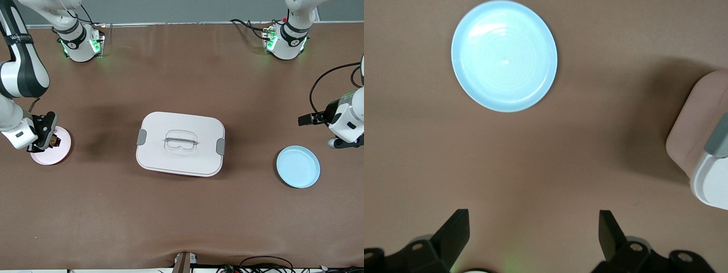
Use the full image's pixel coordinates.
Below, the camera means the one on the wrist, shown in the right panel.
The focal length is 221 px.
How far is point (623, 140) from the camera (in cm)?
47.7
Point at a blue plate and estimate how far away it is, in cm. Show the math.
Position in the image: (504, 56)
Edge pixels: (464, 16), (543, 95)
Apparent size = sqrt((543 - 464)^2 + (95 - 16)^2) = 112 px
Actual size: about 18.7 cm
Depth = focal length * actual size / apparent size = 221 * 18.7 / 112 = 36.9 cm
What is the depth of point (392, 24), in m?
0.375
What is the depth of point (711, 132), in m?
0.341
